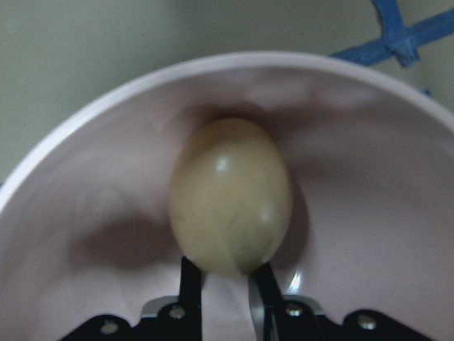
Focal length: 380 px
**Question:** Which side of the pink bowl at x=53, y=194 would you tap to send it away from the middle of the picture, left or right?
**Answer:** Right.

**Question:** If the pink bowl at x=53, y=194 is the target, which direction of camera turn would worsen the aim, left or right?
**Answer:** Right.

